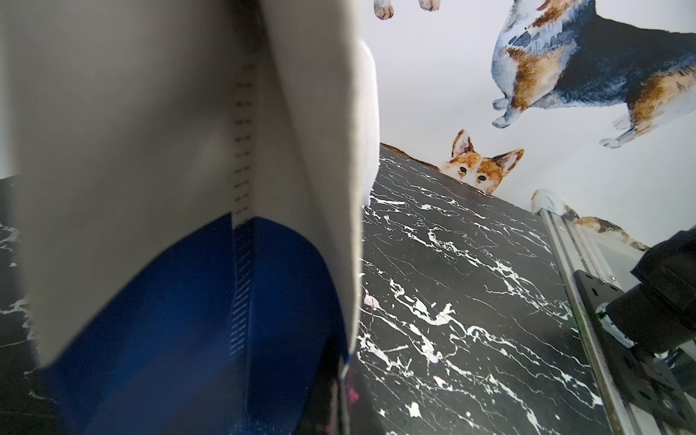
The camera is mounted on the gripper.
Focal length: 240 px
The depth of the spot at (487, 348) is 27.2 cm.
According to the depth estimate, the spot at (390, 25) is 54.9 cm from the camera.
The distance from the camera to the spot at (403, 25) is 53.9 cm.
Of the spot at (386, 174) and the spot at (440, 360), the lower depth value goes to the spot at (440, 360).
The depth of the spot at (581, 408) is 24.9 cm.
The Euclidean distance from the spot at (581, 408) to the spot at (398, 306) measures 20.2 cm.
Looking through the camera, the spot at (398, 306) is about 28.2 cm away.
